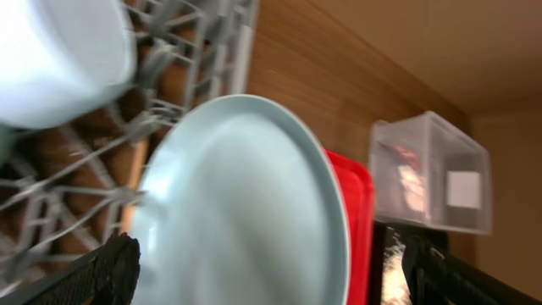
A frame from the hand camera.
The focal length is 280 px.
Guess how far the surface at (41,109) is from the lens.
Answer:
0.148 m.
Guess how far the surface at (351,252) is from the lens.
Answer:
0.452 m.
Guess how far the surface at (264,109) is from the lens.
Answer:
0.170 m.
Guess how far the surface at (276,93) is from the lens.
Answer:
0.376 m.
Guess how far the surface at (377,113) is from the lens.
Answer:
0.531 m.
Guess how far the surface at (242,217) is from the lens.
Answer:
0.185 m.
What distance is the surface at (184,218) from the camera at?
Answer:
0.220 m.
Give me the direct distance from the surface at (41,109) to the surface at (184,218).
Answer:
0.118 m.
